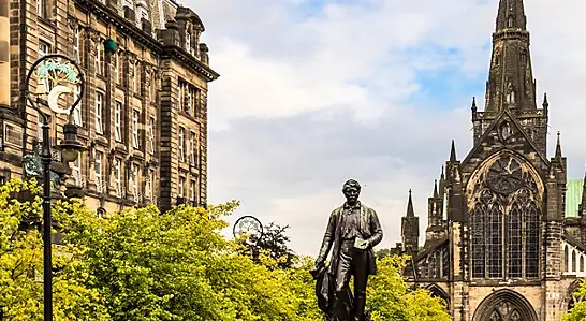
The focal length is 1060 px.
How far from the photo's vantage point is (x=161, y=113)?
7325 cm

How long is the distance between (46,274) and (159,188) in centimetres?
5291

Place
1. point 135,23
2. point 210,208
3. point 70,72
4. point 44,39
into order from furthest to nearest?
point 135,23, point 44,39, point 210,208, point 70,72

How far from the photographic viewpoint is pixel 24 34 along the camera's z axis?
4896cm

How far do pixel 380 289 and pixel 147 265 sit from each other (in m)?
27.0

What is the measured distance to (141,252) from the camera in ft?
98.1

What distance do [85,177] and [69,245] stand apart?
29.2 metres

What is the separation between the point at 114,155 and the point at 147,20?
1129cm

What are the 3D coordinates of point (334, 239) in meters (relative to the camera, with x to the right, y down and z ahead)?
(0.75, 1.43, 19.10)

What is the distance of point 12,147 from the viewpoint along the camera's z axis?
157ft

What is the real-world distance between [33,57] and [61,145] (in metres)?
32.1

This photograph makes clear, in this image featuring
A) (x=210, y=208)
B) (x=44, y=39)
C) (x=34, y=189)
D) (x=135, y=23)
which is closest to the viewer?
(x=34, y=189)

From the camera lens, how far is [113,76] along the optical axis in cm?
6435

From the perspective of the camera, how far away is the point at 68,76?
21.4m

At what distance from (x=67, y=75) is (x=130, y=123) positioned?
4572 cm

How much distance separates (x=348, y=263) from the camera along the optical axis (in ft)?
61.7

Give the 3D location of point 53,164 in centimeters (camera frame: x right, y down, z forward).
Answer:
(-1059, 18, 4837)

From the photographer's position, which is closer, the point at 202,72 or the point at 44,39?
the point at 44,39

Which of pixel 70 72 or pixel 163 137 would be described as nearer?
pixel 70 72

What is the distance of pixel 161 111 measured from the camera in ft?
240

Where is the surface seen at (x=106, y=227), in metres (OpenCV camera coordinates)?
(-5.21, 1.87, 30.54)

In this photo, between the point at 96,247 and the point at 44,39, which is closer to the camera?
the point at 96,247

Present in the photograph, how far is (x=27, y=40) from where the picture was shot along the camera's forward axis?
4905 centimetres
